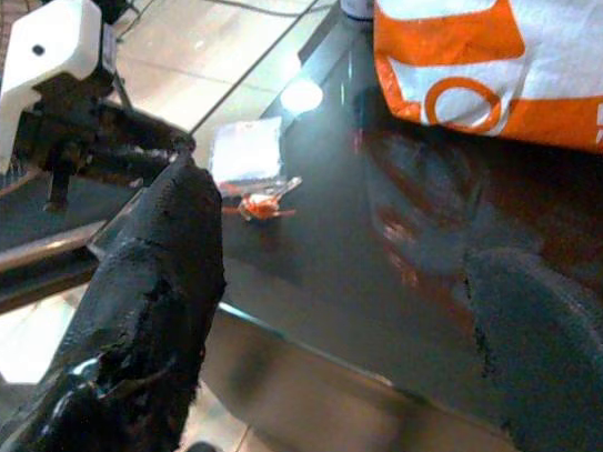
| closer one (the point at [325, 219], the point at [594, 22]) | point at [594, 22] |
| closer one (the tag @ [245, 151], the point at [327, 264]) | point at [327, 264] |
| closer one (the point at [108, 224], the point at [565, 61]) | point at [565, 61] |
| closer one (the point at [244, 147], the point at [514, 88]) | point at [514, 88] |
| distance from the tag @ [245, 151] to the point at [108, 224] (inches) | 4.7 |
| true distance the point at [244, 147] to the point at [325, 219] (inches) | 3.9 |
